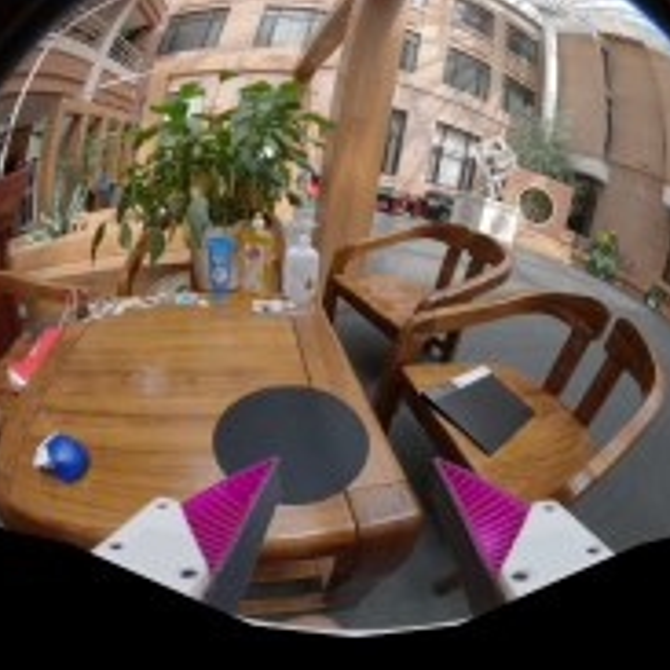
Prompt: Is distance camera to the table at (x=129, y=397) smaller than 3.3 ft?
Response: Yes

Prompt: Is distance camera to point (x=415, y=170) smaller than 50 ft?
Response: Yes

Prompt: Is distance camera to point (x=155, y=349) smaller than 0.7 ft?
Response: No

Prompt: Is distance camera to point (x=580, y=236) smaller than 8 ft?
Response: No

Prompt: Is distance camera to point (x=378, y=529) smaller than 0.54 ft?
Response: No

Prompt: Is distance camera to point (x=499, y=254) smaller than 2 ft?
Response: No

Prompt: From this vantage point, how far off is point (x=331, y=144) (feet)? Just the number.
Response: 5.3

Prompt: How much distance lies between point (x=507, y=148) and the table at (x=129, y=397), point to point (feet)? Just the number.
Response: 22.2

